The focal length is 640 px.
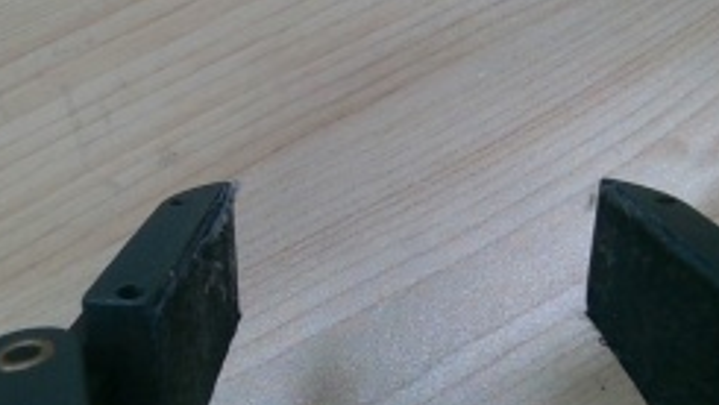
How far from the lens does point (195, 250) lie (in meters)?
0.084

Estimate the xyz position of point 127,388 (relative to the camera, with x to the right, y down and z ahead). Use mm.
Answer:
(-26, 21, 71)

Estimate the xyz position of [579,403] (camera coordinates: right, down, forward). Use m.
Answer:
(0.044, 0.041, 0.130)

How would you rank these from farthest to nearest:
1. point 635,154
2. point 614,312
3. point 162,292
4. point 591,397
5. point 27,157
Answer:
1. point 27,157
2. point 635,154
3. point 591,397
4. point 614,312
5. point 162,292

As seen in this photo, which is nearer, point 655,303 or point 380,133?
point 655,303

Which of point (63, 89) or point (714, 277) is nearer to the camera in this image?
point (714, 277)

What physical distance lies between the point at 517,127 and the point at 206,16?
98mm

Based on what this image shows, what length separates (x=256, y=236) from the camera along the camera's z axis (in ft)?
0.510

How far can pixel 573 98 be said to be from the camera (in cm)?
16.2

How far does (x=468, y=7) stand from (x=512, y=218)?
0.066 m

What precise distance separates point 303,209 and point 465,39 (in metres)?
0.065

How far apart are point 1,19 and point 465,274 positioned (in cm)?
16.8

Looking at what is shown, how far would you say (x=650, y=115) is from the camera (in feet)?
0.515

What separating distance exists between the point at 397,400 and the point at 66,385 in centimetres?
8.5

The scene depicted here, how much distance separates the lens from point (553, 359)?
5.28 inches

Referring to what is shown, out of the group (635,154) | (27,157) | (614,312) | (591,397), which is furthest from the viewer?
(27,157)

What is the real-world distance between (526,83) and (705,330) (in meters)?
0.101

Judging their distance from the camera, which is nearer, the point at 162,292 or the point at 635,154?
the point at 162,292

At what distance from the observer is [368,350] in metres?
0.140

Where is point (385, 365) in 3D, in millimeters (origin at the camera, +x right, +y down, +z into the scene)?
(6, 35, 138)

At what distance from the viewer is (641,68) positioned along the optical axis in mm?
163

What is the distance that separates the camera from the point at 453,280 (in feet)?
0.474

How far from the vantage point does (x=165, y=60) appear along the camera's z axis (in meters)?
0.184
